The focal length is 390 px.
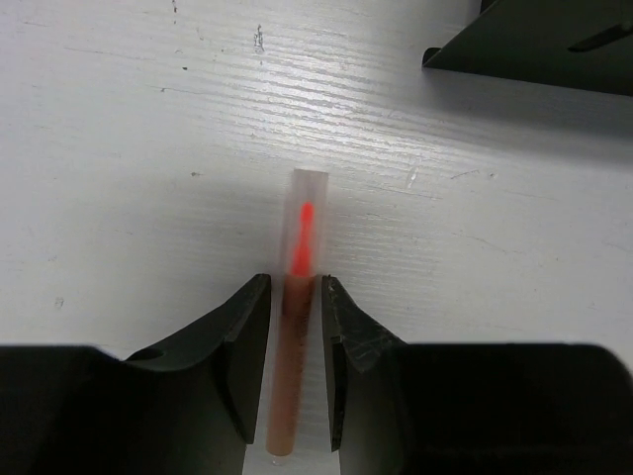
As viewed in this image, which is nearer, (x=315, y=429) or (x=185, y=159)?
(x=185, y=159)

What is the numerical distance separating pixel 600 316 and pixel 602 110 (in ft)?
0.265

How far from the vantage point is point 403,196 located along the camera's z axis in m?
0.146

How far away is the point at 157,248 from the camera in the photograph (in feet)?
0.487

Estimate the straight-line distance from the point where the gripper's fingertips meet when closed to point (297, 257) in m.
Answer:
0.010

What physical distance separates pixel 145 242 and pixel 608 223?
0.179 metres

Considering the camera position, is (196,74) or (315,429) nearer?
(196,74)

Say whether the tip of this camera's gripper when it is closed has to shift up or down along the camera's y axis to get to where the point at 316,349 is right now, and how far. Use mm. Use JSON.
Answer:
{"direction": "down", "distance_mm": 27}

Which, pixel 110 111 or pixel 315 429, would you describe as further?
pixel 315 429

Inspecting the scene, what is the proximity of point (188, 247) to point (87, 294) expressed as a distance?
1.76 inches

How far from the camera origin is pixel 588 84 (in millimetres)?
132

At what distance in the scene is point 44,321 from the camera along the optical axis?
0.153 metres

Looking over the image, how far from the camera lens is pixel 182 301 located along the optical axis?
0.152 meters

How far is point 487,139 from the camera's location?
0.143 m

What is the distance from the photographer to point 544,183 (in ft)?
0.479

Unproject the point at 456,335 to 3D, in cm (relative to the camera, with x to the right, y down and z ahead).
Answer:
(6.0, 3.8, 15.7)

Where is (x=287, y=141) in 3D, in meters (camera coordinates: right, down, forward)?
(-0.008, -0.037, 0.142)

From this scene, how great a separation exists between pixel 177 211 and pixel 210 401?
95 mm

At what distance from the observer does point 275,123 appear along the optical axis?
14.1cm

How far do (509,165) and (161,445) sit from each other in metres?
0.144

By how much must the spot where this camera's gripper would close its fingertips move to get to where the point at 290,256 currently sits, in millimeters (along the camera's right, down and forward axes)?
(-2, -11, 0)

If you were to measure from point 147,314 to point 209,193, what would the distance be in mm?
54

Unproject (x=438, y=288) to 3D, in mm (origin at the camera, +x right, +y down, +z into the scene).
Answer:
(51, 19, 153)

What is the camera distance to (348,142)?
5.60 inches

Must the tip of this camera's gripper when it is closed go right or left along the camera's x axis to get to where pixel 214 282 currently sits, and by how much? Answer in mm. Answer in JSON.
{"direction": "left", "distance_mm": 32}
